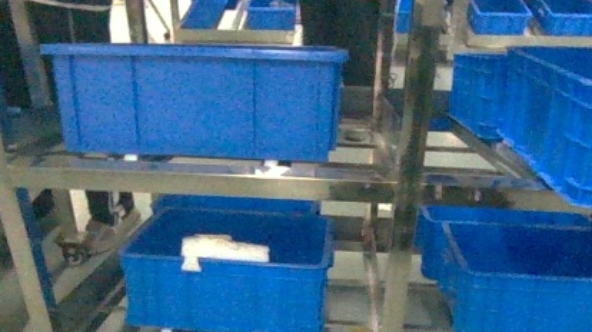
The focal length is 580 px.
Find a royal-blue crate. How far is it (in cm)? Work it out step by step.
Pixel: (213, 102)
Opposite edges: (59, 100), (338, 104)
Apparent size = √((338 - 59)² + (104 - 100)²) = 279 px
Real size ≈ 45.0 cm
Distance from the camera = focal length × real size / apparent size = 580 × 45.0 / 279 = 93.5 cm
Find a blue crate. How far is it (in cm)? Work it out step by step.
Pixel: (270, 299)
Opposite edges: (124, 268), (327, 277)
Apparent size = √((327 - 124)² + (277 - 268)²) = 203 px
Real size ≈ 40.6 cm
Distance from the camera = focal length × real size / apparent size = 580 × 40.6 / 203 = 116.0 cm
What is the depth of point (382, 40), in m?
1.474
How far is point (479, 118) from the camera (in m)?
1.214
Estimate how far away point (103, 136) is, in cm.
94.9
